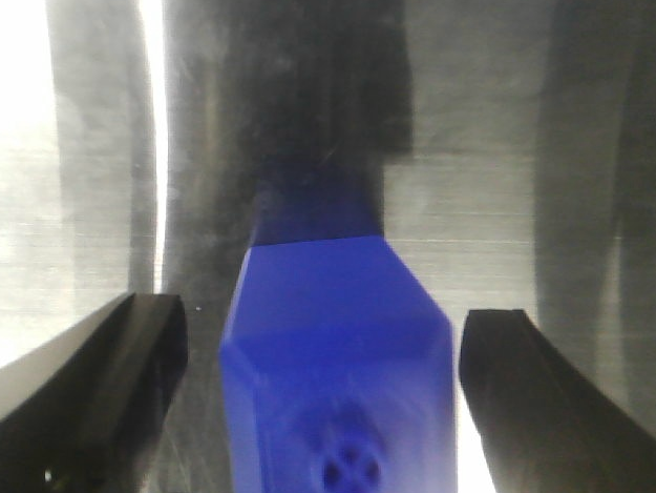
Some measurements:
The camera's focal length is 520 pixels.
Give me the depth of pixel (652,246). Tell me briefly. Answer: The camera depth at pixel (652,246) is 6.2 inches.
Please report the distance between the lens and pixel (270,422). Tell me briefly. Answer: The depth of pixel (270,422) is 3.6 inches.
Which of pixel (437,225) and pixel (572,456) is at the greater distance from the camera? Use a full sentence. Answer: Measured from the camera, the farther of pixel (437,225) and pixel (572,456) is pixel (437,225).
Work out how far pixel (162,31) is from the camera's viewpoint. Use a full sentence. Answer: From the look of it, pixel (162,31) is 5.2 inches from the camera.
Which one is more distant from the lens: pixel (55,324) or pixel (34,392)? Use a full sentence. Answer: Of the two, pixel (55,324) and pixel (34,392), the farther is pixel (55,324).
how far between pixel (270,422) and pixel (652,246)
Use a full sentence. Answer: The segment joining pixel (270,422) and pixel (652,246) has a length of 5.0 inches.
